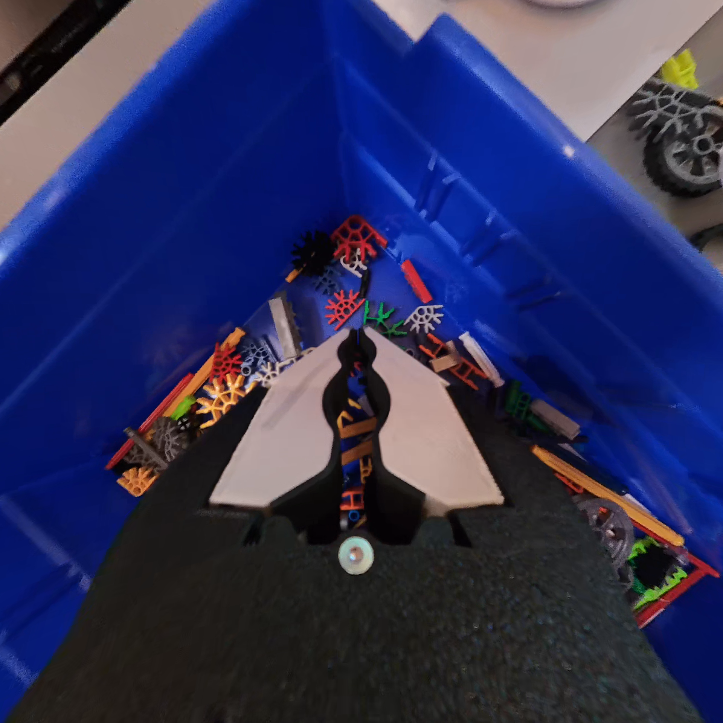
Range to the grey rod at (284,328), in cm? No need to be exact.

14 cm

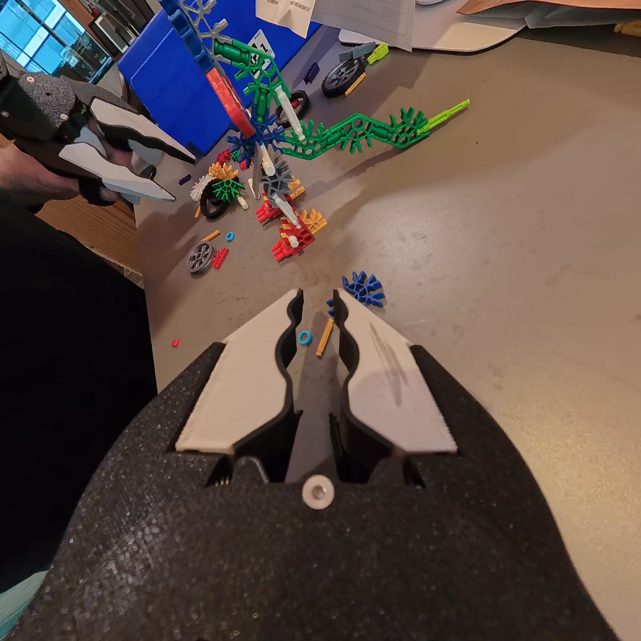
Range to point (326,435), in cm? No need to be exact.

15 cm

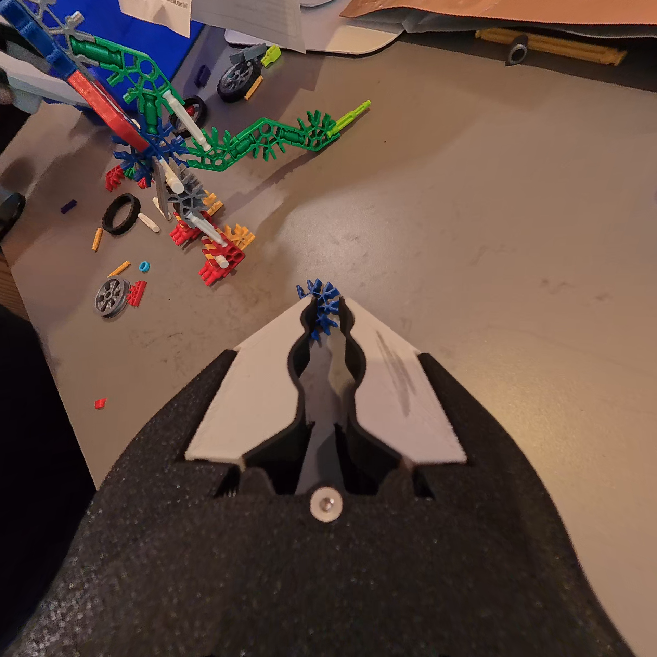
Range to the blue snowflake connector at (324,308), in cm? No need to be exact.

16 cm

